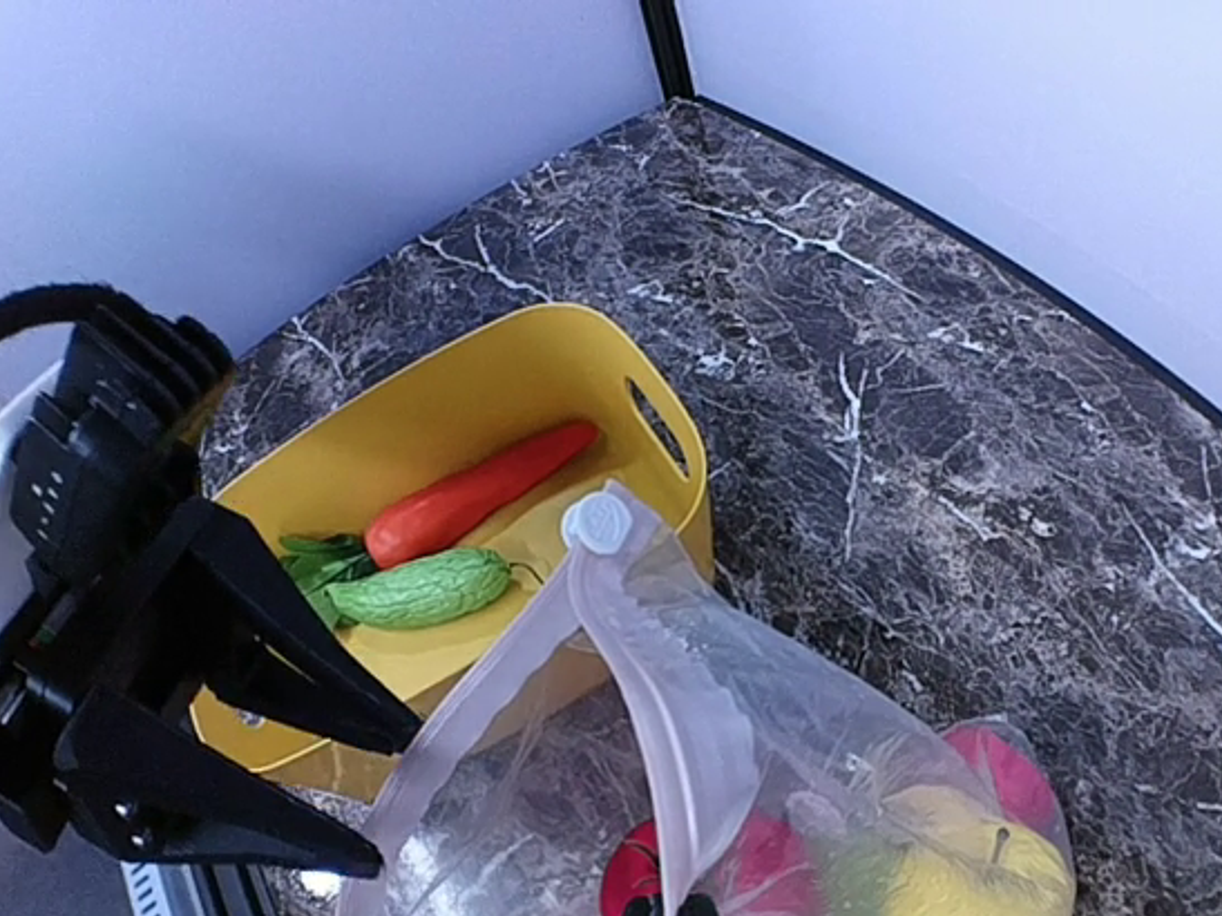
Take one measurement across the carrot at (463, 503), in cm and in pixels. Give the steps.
True size ~ 17.8 cm
Edges: (369, 553), (598, 433)
Size in the image = sqrt((598 - 369)**2 + (553 - 433)**2) = 259 px
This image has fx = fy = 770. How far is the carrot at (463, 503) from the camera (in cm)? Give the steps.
Depth = focal length * true size / size in the image = 770 * 17.8 / 259 = 52.9 cm
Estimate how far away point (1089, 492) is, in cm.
44.0
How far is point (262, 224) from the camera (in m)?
0.676
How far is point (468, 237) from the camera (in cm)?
72.7
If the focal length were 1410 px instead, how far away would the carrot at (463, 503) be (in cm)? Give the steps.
Depth = focal length * true size / size in the image = 1410 * 17.8 / 259 = 96.9 cm
